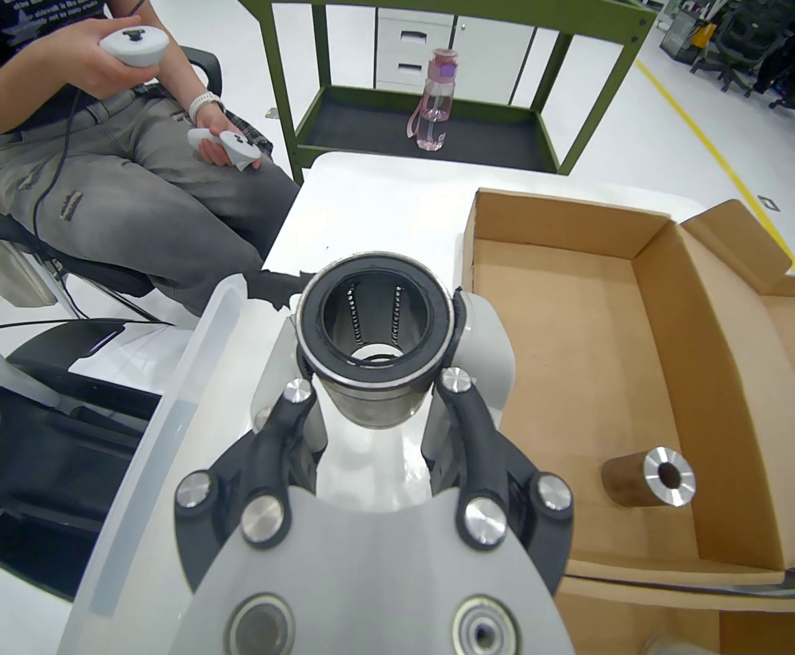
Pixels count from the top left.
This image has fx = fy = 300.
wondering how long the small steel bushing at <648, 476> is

approximately 6.1 centimeters

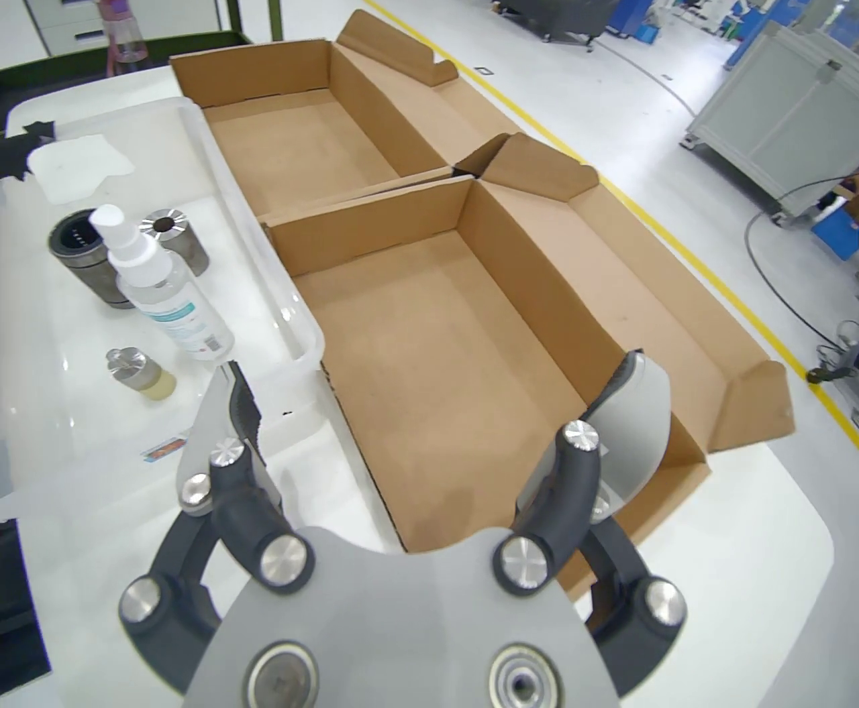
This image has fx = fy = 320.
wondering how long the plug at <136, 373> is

approximately 5.4 centimeters

